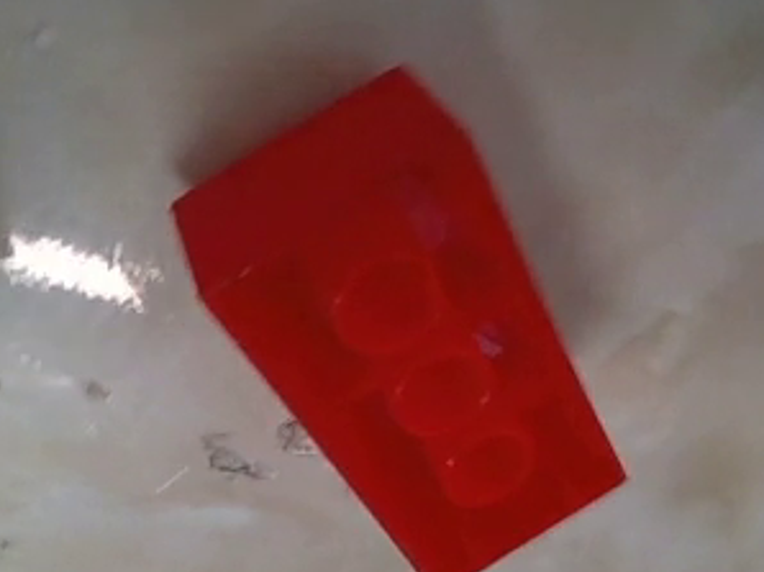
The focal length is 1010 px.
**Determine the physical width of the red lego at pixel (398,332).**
approximately 3.1 cm

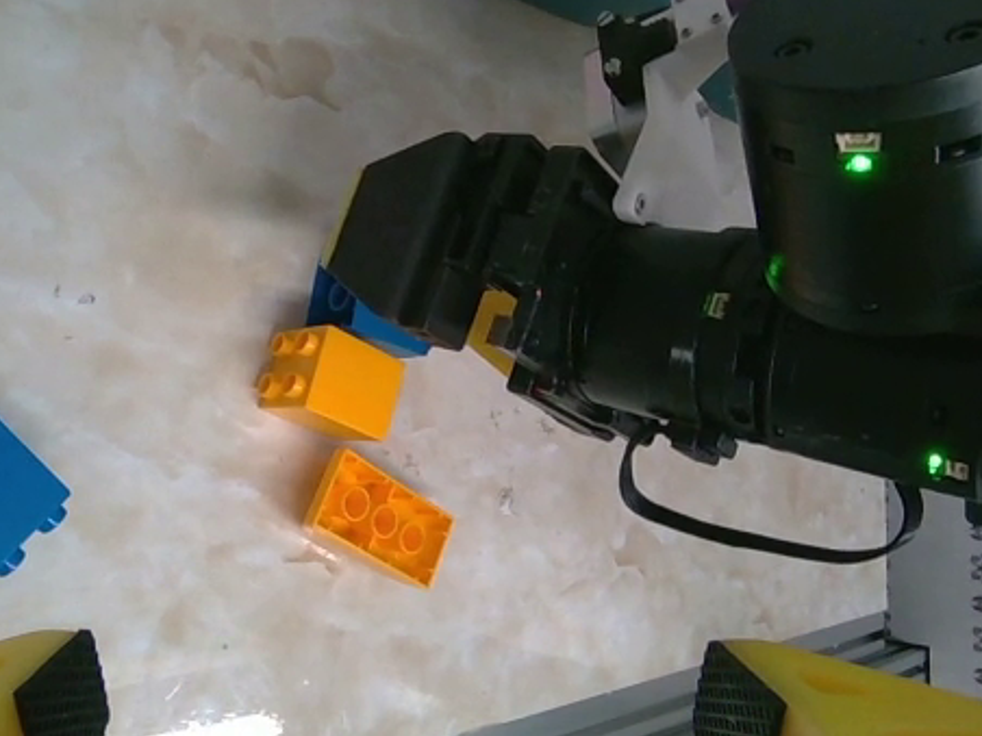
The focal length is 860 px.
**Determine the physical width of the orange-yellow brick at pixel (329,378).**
approximately 3.5 cm

